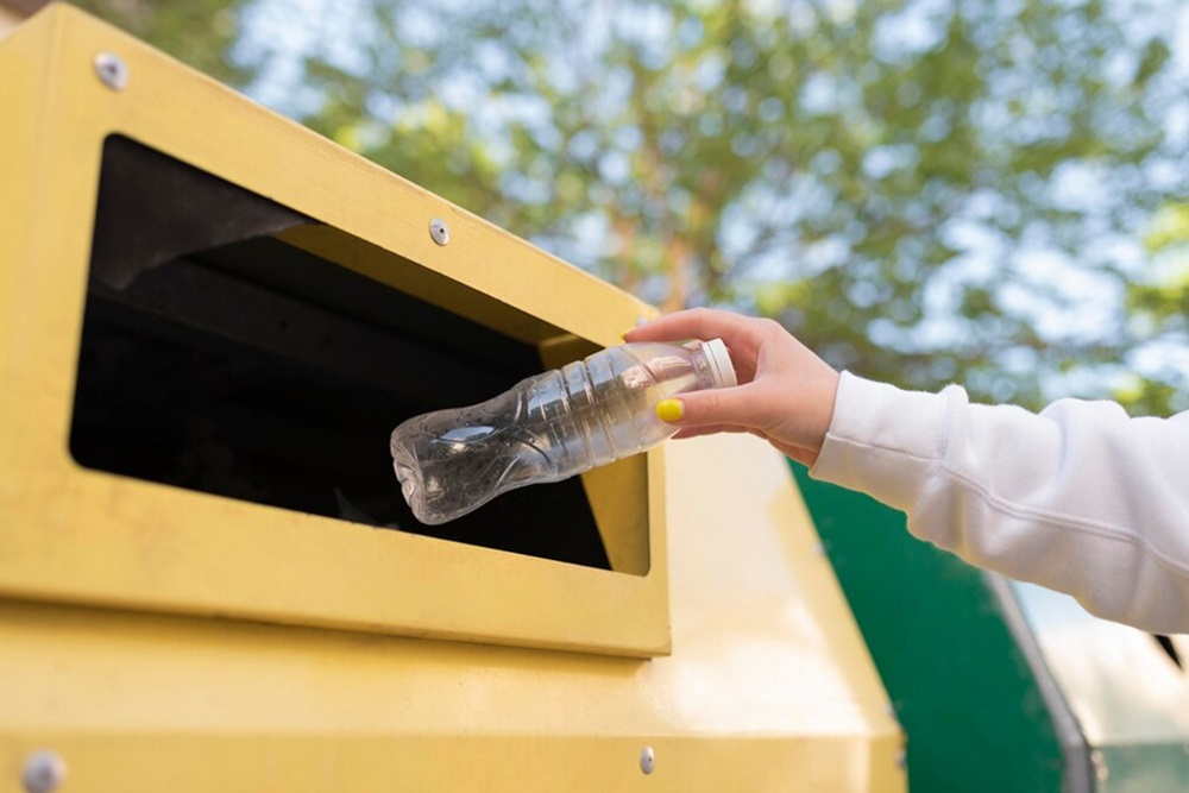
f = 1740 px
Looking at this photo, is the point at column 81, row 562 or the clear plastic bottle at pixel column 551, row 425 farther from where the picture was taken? clear plastic bottle at pixel column 551, row 425
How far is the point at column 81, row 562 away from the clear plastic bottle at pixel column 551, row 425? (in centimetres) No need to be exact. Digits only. 35
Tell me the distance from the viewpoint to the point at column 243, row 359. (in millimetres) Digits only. 1046
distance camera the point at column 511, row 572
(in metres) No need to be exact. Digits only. 0.87
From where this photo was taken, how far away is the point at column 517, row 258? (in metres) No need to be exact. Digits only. 0.94
